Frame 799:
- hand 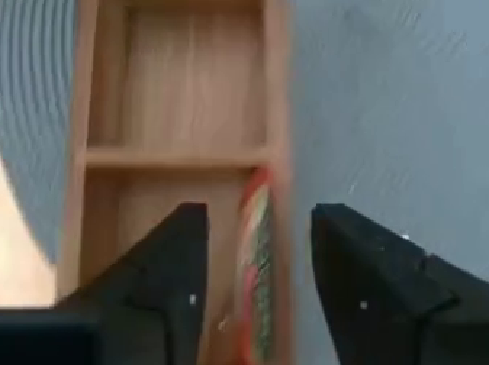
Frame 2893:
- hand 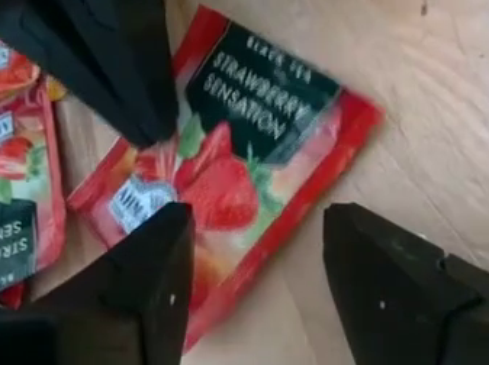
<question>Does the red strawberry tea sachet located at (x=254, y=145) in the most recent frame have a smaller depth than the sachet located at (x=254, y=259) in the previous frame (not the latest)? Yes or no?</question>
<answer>yes</answer>
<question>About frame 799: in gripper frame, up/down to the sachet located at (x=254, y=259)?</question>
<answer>down 0.034 m</answer>
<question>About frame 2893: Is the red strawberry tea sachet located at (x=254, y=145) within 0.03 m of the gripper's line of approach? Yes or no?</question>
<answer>yes</answer>
